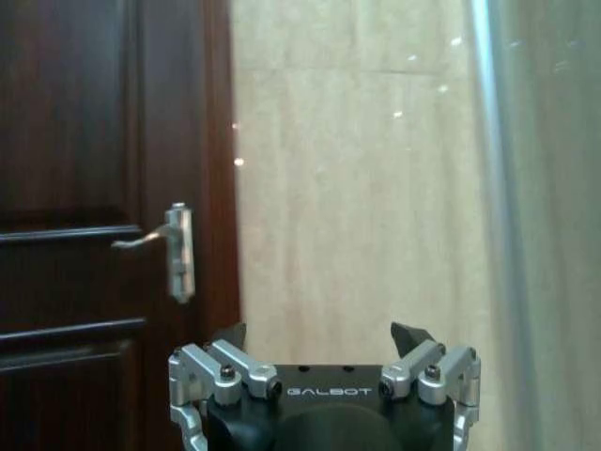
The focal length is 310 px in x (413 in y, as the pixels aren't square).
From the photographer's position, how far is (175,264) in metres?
0.599

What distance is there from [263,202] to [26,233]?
0.453 metres

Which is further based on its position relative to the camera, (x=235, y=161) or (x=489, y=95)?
(x=489, y=95)

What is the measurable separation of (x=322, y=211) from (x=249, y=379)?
18.04 inches

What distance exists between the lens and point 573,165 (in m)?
0.681

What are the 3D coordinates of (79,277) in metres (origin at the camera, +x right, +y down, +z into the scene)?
(-0.435, 0.066, 0.582)

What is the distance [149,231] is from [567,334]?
0.893 metres

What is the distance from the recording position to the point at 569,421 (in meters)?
0.644

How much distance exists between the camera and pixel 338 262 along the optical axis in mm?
578

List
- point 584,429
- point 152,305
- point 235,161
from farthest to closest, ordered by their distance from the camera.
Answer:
point 584,429 > point 152,305 > point 235,161

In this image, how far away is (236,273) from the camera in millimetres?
520

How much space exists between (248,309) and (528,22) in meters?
0.718

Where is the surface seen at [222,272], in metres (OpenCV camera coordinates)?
(-0.141, 0.053, 0.517)

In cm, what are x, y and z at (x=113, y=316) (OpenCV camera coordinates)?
(-37.2, 12.3, 58.7)

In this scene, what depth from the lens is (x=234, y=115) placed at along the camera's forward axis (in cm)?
54.3

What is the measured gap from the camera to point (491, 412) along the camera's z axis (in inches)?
24.40

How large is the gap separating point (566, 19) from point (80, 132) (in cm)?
106.3

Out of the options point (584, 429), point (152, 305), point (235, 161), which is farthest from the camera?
point (584, 429)

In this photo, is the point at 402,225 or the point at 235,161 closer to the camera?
the point at 235,161

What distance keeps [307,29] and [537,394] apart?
694 mm

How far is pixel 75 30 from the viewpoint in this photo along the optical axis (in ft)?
2.005

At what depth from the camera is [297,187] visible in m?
0.573
